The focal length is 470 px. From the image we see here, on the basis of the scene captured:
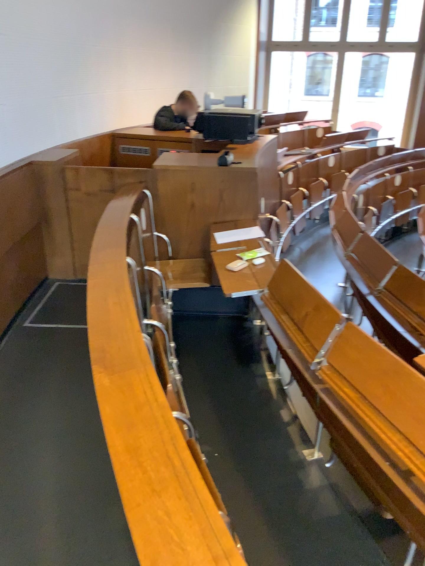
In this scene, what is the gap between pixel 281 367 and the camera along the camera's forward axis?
2.91 m

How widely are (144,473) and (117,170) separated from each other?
271cm

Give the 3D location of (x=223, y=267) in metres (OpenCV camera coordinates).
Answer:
(0.06, -0.05, 2.50)

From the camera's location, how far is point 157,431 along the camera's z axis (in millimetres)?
985

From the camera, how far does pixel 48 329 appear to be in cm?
286

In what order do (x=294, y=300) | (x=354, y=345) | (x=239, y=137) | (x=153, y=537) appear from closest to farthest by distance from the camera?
1. (x=153, y=537)
2. (x=354, y=345)
3. (x=294, y=300)
4. (x=239, y=137)

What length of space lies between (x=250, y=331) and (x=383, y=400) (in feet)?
6.32

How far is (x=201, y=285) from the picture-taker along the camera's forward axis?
3258mm

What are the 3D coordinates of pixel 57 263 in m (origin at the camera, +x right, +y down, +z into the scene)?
(-1.15, -0.10, 3.51)

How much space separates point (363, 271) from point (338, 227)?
0.57m

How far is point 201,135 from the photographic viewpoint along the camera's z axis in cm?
435

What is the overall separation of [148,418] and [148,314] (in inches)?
56.0

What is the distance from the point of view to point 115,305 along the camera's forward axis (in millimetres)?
1521

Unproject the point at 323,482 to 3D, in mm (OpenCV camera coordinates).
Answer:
(505, 929, 2119)

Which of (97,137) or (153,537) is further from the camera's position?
(97,137)

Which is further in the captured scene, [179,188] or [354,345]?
[179,188]

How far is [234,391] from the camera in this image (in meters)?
2.73

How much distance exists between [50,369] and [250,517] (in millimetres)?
1262

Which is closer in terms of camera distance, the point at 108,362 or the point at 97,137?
the point at 108,362

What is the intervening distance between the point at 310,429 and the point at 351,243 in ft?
4.73

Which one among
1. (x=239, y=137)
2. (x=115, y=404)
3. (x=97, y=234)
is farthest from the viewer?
(x=239, y=137)

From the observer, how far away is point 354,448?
1.77 m

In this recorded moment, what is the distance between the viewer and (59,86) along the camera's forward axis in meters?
3.63
